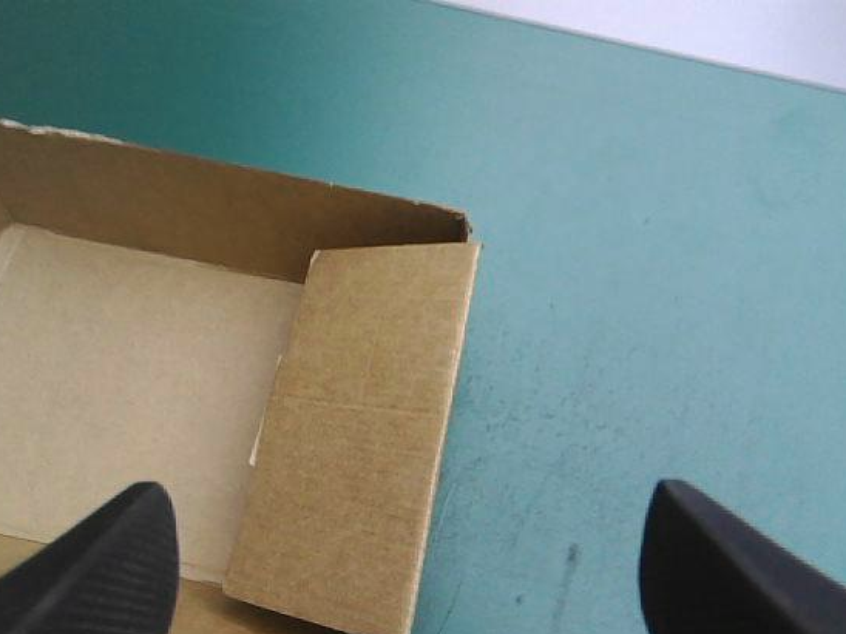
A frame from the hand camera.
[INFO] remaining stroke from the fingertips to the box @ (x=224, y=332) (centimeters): 31.7
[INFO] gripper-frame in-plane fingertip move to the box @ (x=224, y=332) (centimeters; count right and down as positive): [-10.4, 8.5]
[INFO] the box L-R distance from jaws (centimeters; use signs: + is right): -10.4
